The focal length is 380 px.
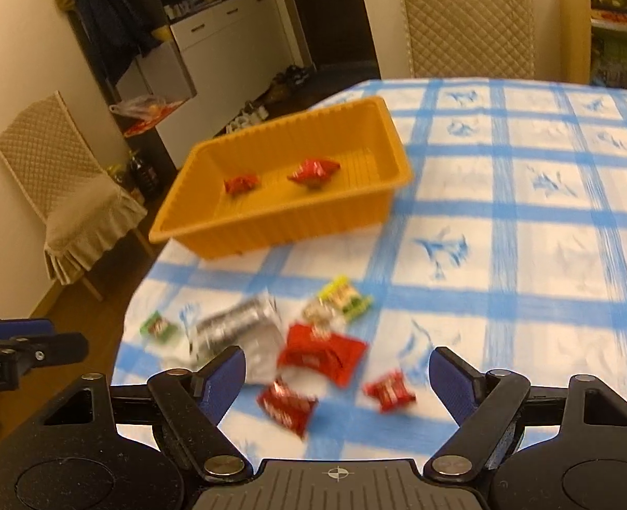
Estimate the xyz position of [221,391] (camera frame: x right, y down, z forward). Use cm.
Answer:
(-2.7, 3.9, 10.6)

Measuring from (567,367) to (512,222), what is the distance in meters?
0.164

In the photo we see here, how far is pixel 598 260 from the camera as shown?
284 millimetres

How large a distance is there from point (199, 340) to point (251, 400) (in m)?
0.073

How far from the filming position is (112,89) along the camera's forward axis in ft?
6.363

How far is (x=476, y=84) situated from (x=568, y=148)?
245 mm

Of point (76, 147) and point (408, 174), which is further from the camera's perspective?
point (76, 147)

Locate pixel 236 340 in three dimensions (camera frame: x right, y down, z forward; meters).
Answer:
(-0.065, 0.072, 0.316)

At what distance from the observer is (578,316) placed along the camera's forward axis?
0.256 meters

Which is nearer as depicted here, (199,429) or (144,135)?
(199,429)

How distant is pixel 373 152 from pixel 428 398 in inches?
13.31

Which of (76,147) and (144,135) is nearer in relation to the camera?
(76,147)

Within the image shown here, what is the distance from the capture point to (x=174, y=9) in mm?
2090

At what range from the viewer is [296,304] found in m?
0.352

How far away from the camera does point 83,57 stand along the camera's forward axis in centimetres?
175.5

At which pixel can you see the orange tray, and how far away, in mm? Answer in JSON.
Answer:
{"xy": [286, 233], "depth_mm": 402}

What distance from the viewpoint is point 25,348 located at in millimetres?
167

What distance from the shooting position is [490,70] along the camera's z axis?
1.059 m
